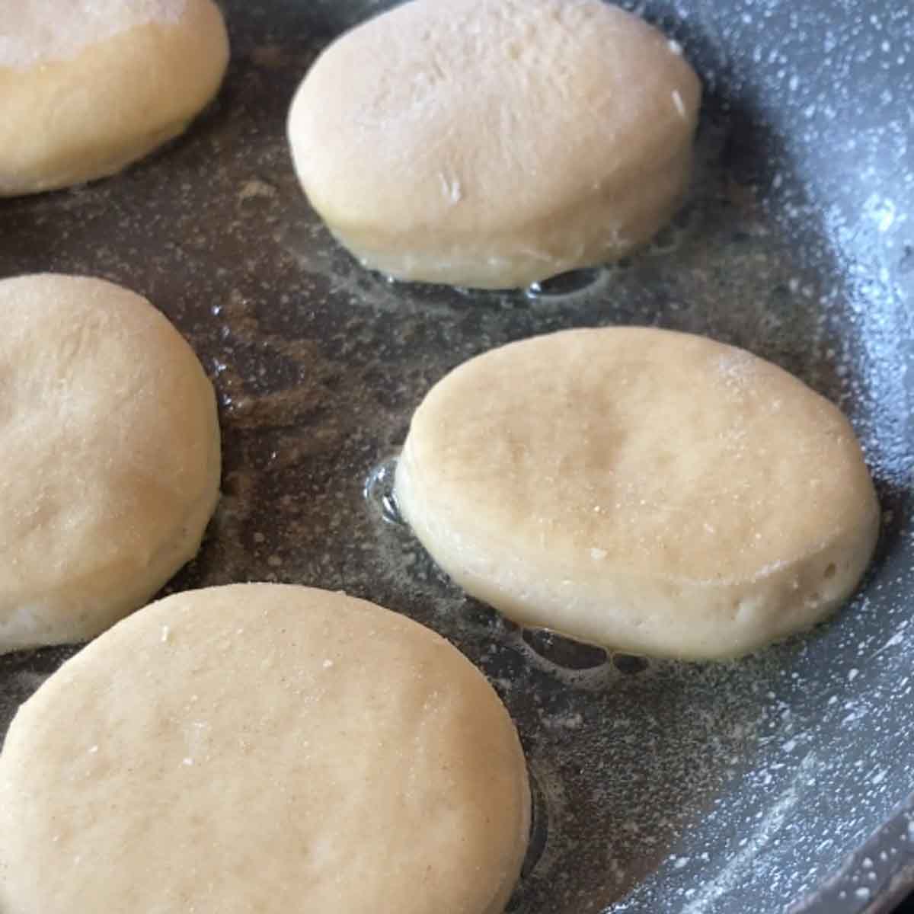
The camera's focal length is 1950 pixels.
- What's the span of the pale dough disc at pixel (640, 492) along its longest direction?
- 7 cm
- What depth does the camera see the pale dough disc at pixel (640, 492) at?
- 30 cm
